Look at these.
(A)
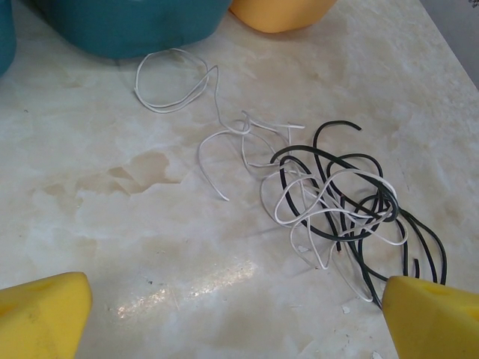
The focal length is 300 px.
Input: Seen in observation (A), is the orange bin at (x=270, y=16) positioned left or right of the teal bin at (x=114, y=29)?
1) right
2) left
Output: 1
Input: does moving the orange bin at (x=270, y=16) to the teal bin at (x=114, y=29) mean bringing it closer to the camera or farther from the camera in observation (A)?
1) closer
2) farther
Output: 1
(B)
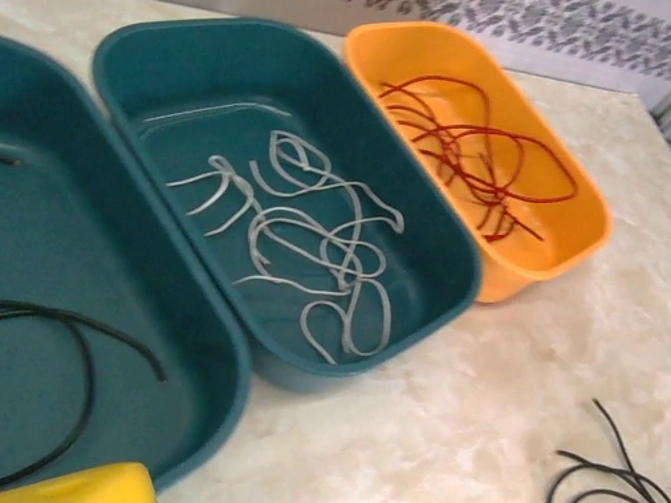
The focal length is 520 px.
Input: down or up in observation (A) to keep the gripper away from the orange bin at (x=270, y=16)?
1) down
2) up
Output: 1
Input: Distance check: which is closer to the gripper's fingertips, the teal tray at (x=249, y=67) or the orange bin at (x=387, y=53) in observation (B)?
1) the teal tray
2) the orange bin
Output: 1
